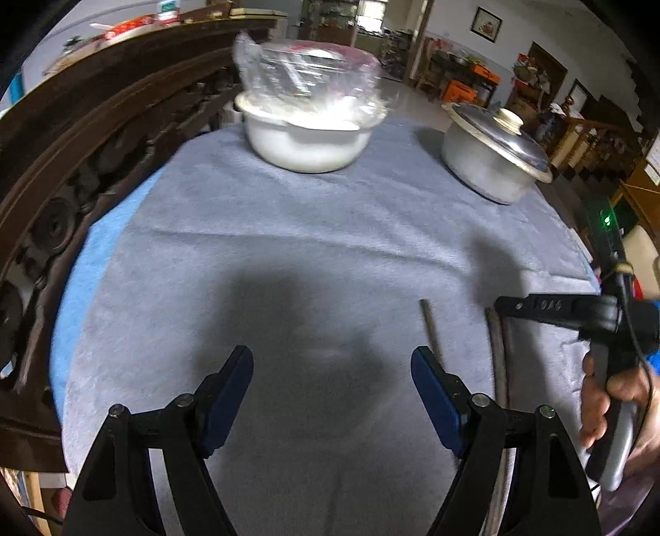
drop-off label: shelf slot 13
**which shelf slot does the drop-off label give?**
The label gives shelf slot 13.

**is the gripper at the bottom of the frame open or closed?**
Open

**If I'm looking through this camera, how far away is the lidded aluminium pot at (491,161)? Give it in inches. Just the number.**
11.0

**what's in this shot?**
A wrist-camera view of a grey cloth-covered surface with a plastic-topped white bowl, a lidded pot and two thin sticks, plus a hand holding a black device on the right and a room behind.

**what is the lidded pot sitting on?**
It's sitting on the grey cloth.

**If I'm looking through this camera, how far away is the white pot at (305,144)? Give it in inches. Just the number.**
9.5

